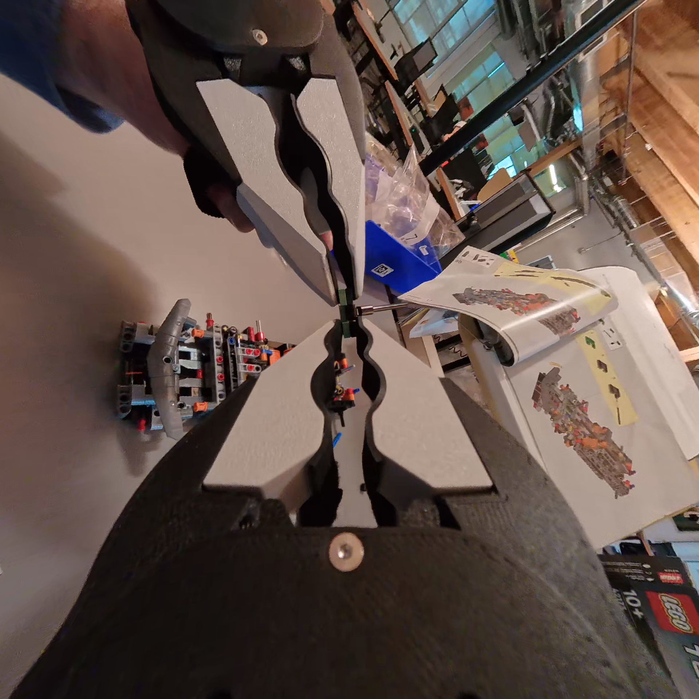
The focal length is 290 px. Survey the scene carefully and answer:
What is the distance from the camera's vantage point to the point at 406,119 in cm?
248.9

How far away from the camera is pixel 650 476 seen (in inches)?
14.30

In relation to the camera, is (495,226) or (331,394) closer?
(331,394)

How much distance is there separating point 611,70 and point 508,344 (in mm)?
7880

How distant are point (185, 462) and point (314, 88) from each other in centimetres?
16.4

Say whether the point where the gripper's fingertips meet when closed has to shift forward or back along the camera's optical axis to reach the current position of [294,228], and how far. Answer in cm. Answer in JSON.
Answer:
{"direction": "back", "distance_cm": 2.4}

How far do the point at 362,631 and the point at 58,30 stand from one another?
278mm

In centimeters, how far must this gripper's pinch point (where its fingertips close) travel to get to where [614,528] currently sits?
42.8

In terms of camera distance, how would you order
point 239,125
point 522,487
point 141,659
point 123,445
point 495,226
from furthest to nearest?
point 495,226 → point 123,445 → point 239,125 → point 522,487 → point 141,659

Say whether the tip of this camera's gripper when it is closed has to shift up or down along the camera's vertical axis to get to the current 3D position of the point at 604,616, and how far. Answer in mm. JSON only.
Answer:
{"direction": "down", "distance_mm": 57}

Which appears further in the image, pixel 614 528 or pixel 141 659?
pixel 614 528

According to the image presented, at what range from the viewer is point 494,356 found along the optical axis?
1.225ft

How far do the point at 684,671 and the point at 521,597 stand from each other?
0.568m

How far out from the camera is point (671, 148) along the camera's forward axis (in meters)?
4.446

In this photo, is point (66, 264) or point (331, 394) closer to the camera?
point (66, 264)

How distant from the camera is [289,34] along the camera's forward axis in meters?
0.129

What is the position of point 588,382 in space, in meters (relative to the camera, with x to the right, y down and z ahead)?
(0.313, 0.043, 0.384)

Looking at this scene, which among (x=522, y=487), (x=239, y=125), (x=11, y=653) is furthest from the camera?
(x=11, y=653)

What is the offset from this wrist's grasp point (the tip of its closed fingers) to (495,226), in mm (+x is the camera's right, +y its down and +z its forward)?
(383, -307, 619)

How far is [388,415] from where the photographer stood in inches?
3.20

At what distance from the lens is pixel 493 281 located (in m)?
0.431

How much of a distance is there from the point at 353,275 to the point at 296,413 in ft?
0.280

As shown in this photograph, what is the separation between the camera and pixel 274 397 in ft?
0.284

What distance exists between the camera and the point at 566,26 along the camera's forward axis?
4.003 meters

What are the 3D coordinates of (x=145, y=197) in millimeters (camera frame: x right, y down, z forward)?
(-203, -152, 292)

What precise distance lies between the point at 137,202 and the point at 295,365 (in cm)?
30.0

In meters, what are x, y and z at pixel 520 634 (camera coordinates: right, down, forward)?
(0.024, 0.040, 0.041)
